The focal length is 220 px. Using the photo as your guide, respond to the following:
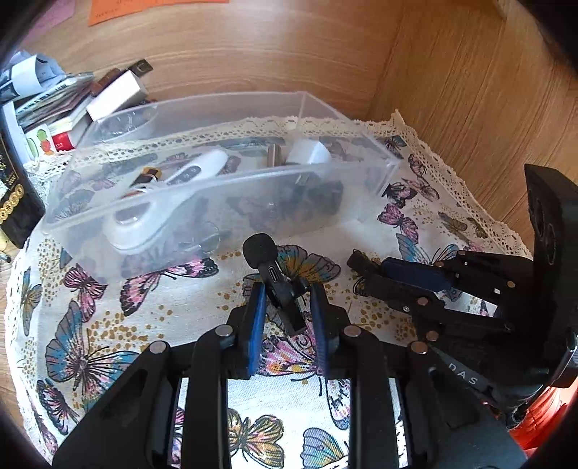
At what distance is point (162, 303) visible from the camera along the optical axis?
12.7cm

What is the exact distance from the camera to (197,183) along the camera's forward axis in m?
0.101

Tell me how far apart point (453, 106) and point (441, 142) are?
0.068 m

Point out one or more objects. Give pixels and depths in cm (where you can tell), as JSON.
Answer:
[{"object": "white adapter", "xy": [307, 153], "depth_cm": 20.4}, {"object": "butterfly cloth", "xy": [145, 314], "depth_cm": 11.9}, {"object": "clear plastic bin", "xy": [325, 172]}, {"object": "small black clip-on microphone", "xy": [269, 269], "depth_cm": 12.0}]

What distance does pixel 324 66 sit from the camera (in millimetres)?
308

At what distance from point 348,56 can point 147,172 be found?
0.378 metres

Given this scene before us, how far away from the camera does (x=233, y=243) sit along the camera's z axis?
159mm

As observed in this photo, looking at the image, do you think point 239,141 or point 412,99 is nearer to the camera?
point 239,141

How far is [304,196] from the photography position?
0.484ft

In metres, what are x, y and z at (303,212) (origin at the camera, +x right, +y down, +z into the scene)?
(0.010, -0.016, 0.164)

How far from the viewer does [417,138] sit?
0.309 meters

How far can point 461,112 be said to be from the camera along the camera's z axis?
22.7cm

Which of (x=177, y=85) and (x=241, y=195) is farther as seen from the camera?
(x=177, y=85)

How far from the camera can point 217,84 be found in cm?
27.2

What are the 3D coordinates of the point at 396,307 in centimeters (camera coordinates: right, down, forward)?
(7.1, 4.9, 12.9)

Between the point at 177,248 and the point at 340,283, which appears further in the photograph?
the point at 340,283

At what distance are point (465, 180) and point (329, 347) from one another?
13.70 inches

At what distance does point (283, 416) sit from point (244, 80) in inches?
15.83
